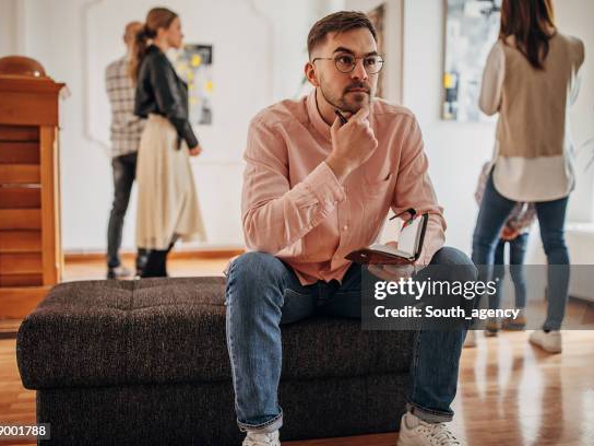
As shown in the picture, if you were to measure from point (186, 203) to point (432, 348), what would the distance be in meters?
2.28

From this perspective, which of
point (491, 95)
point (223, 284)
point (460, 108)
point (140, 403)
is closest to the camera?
point (140, 403)

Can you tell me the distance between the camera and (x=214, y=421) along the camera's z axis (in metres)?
1.57

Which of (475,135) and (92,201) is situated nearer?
(475,135)

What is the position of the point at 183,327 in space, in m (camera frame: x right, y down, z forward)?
(-0.26, 0.24, 1.52)

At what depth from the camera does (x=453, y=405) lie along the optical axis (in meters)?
1.87

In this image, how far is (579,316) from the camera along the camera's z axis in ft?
9.85

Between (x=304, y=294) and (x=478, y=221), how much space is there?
1.22m

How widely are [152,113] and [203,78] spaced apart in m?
1.70

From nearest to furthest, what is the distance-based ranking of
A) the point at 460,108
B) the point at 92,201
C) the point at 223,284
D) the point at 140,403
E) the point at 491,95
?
the point at 140,403, the point at 223,284, the point at 491,95, the point at 460,108, the point at 92,201

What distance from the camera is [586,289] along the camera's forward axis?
313cm

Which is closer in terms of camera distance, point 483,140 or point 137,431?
point 137,431

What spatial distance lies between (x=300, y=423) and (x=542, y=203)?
134 centimetres

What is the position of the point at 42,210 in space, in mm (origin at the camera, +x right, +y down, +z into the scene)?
(-1103, -54, 2871)

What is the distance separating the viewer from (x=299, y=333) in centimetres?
155

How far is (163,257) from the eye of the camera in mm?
3516

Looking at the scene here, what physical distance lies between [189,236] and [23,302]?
94 cm

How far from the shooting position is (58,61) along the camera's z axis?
4.77 meters

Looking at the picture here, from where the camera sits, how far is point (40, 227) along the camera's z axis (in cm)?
289

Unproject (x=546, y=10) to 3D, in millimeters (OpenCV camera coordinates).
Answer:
(887, -755, 2346)

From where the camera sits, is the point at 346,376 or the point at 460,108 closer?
the point at 346,376

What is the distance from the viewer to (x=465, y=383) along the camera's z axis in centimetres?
208

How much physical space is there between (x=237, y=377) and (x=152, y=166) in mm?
2285
